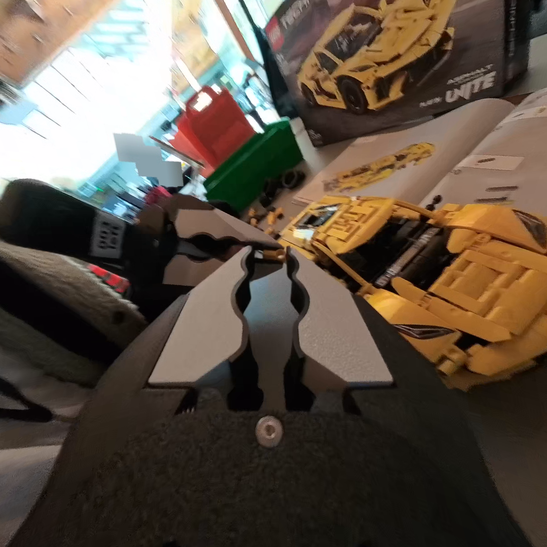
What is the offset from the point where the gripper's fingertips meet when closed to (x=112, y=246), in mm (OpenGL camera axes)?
(-144, 9, -53)

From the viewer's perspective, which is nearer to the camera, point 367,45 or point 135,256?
point 135,256

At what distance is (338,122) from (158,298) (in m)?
0.53

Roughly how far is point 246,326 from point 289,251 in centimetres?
6.0

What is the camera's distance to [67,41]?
336.5 cm

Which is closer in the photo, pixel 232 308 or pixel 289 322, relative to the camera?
pixel 232 308

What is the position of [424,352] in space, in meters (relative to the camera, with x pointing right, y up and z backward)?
(0.087, -0.046, -0.132)

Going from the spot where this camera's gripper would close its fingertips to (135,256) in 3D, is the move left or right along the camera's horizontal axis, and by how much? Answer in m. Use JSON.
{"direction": "left", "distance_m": 0.125}

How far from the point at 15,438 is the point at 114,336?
10.6 cm

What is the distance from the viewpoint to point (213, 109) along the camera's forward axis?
0.99 m

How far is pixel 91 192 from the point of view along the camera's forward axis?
470.1cm

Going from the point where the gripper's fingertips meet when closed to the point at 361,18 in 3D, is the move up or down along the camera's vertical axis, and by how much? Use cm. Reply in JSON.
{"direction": "up", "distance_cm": 37.1}

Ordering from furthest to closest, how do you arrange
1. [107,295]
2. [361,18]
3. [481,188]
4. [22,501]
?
[361,18] → [107,295] → [481,188] → [22,501]

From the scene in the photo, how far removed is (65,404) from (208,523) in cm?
24.1

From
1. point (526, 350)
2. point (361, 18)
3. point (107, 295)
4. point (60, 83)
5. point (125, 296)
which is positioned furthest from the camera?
point (60, 83)

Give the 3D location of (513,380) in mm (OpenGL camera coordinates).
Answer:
(141, -63, -135)

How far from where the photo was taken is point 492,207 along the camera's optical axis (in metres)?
0.16

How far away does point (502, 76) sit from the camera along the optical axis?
0.951ft

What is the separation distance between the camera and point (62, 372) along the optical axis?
215mm

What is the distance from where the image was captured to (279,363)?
0.24m

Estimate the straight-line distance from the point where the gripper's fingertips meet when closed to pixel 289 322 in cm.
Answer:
14.1

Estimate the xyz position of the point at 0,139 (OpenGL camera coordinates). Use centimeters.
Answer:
(-435.2, 213.4, -365.4)

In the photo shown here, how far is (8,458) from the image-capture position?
0.15 m

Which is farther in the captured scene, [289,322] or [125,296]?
[125,296]

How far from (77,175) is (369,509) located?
20.348 ft

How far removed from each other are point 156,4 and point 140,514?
21.112 feet

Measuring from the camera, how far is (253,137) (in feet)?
2.39
